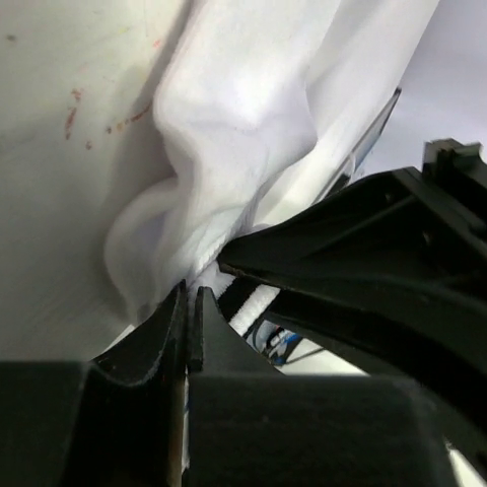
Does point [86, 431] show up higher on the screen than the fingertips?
No.
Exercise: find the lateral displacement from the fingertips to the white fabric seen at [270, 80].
Should be 23 mm to the right.
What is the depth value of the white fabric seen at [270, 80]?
Maybe 117 mm.
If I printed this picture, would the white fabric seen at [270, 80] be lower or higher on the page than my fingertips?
In the picture, the white fabric seen at [270, 80] appears higher than the fingertips.
